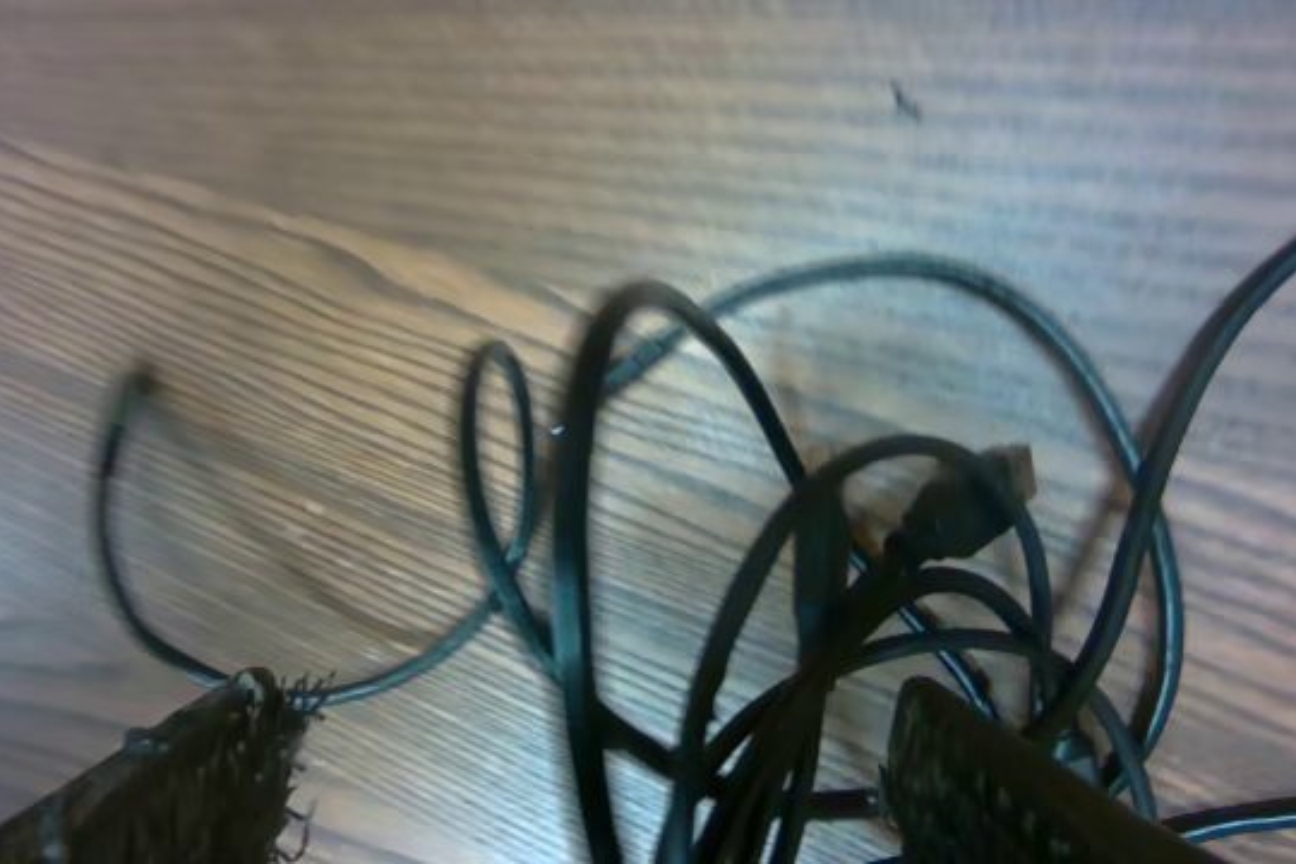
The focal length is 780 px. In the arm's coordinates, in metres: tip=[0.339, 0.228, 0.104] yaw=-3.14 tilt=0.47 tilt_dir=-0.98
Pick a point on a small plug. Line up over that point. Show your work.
Small plug: at (958, 519)
Going straight down, the gripper lands at: (722, 547)
Gap right in the picture ~ 0.056 m
Gap up in the picture ~ 0.011 m
Picture right, in the arm's axes = (cos(yaw), sin(yaw)) = (cos(-3.14), sin(-3.14)) = (-1.000, -0.002)
Picture up, in the arm's axes = (-sin(yaw), cos(yaw)) = (0.002, -1.000)
Move = gap right * picture right + gap up * picture up = 0.056 * (-1.000, -0.002) + 0.011 * (0.002, -1.000) = (-0.056, -0.011) m
Target = tip + move = (0.339, 0.228) + (-0.056, -0.011) = (0.283, 0.217) m
Distance to move = sqrt((-0.056)**2 + (-0.011)**2) = 0.057 m
Lined up to begin with (within 0.02 m)? 0.057 >= 0.02, so no
